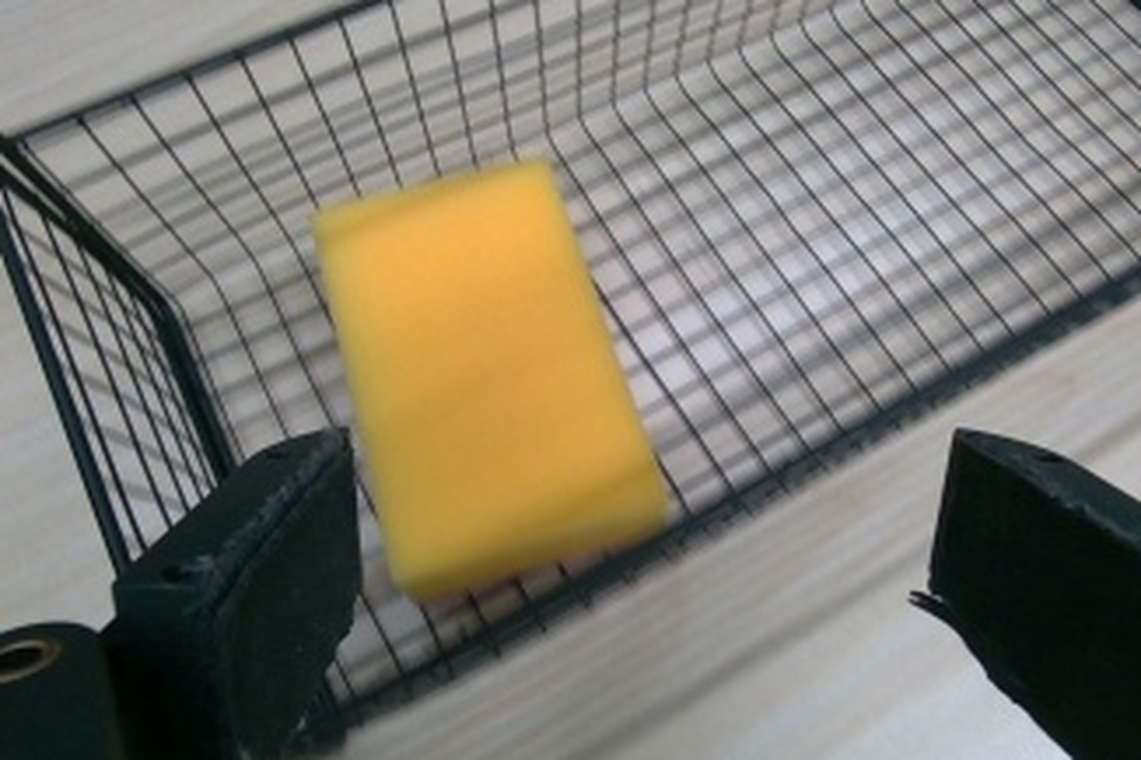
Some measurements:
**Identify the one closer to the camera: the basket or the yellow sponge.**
The yellow sponge.

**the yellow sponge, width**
0.064 metres.

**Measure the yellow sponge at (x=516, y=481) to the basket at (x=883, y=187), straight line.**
0.165 metres.

